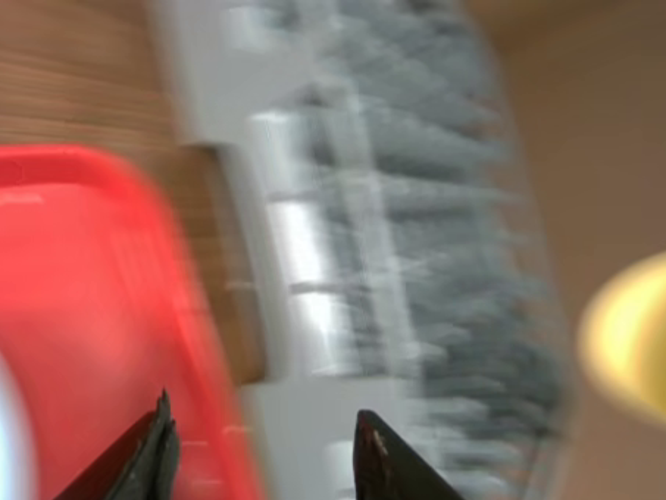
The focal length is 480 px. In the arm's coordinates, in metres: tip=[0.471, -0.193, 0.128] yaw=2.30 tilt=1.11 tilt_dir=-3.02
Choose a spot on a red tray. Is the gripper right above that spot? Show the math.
Red tray: pixel (34, 227)
Where the gripper would land: (13, 438)
Error right in the image ~ -0.001 m
Error up in the image ~ 0.088 m
Image right, in the arm's axes = (cos(yaw), sin(yaw)) = (cos(2.30), sin(2.30)) = (-0.666, 0.746)
Image up, in the arm's axes = (-sin(yaw), cos(yaw)) = (-0.746, -0.666)
Move = error right * image right + error up * image up = -0.001 * (-0.666, 0.746) + 0.088 * (-0.746, -0.666) = (-0.065, -0.059) m
Target = tip + move = (0.471, -0.193) + (-0.065, -0.059) = (0.406, -0.252) m
Distance to move = sqrt((-0.065)**2 + (-0.059)**2) = 0.088 m
Lined up (within 0.02 m)? 0.088 >= 0.02, so no
